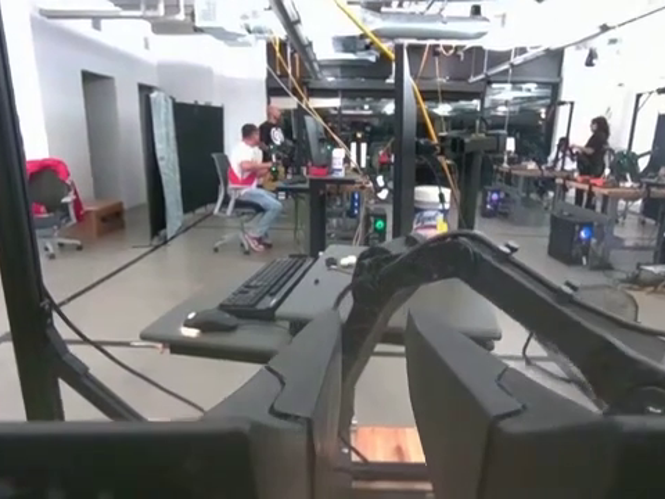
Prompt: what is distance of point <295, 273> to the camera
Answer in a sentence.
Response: The estimated depth of point <295, 273> from the camera is 1.32 m.

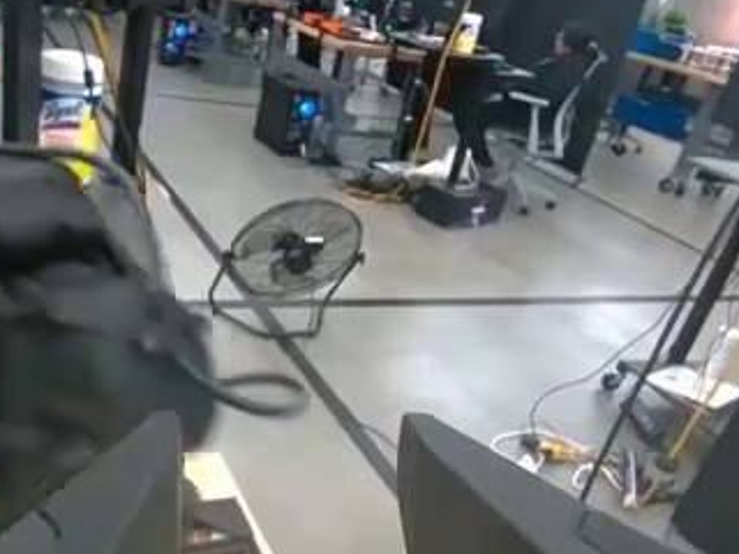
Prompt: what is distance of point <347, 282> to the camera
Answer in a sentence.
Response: The estimated depth of point <347, 282> from the camera is 3.69 m.

